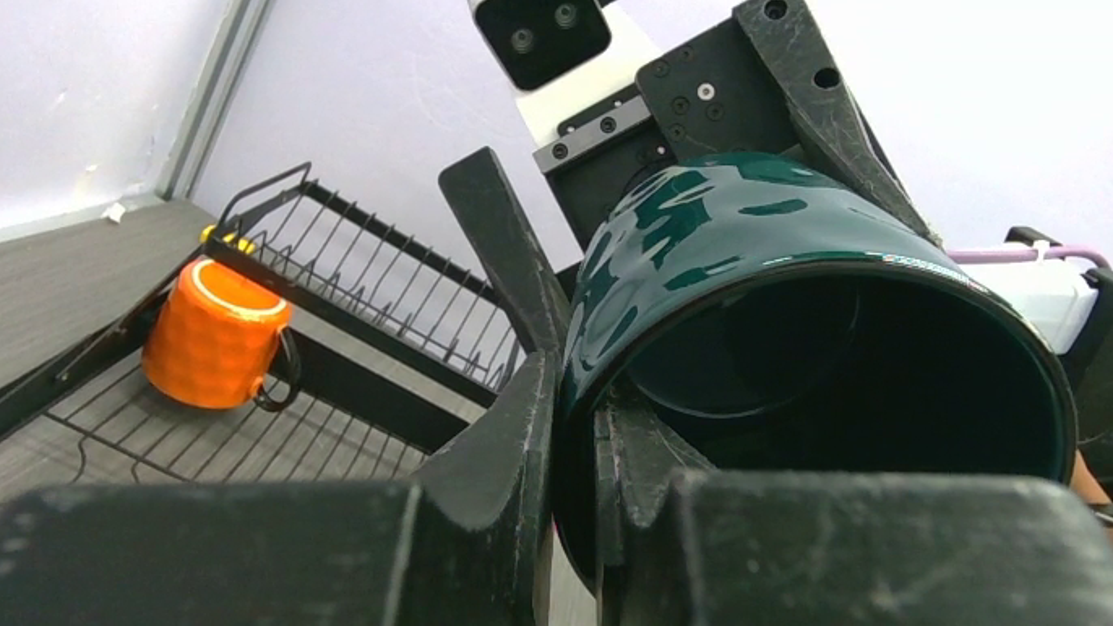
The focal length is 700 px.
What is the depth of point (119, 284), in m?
0.633
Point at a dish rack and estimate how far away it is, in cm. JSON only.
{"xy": [404, 302], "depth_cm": 87.0}
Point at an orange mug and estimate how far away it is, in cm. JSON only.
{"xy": [218, 338], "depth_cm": 50.8}
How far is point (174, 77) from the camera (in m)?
0.742
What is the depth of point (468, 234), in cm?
23.7
